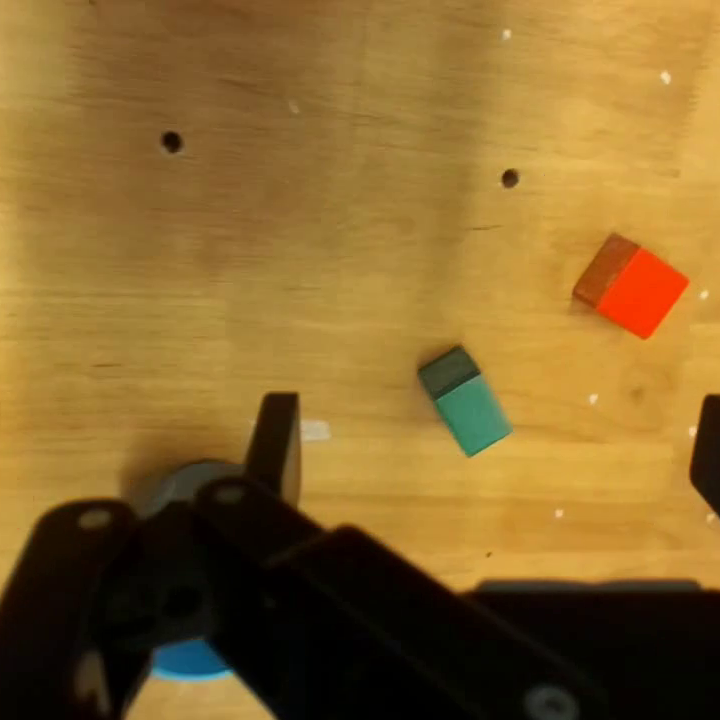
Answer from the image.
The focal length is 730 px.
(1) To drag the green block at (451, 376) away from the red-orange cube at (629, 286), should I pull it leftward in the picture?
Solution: yes
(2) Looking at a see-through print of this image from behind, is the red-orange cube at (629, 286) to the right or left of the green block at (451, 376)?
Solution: left
